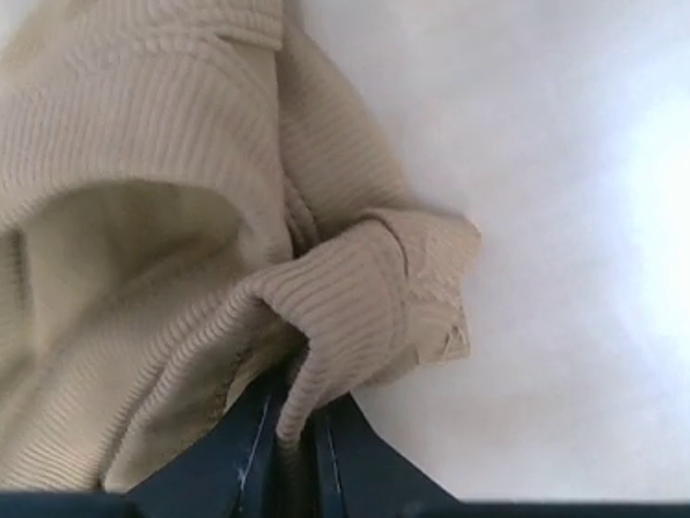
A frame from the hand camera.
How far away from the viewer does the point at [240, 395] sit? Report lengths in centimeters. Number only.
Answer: 12.6
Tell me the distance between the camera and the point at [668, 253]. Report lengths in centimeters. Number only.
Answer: 13.5
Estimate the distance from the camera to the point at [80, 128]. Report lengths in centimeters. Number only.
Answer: 13.9
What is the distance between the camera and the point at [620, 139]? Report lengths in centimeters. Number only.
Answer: 13.3
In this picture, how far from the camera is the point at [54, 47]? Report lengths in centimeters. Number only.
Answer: 14.3
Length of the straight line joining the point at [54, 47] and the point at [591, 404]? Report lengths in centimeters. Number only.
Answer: 12.8
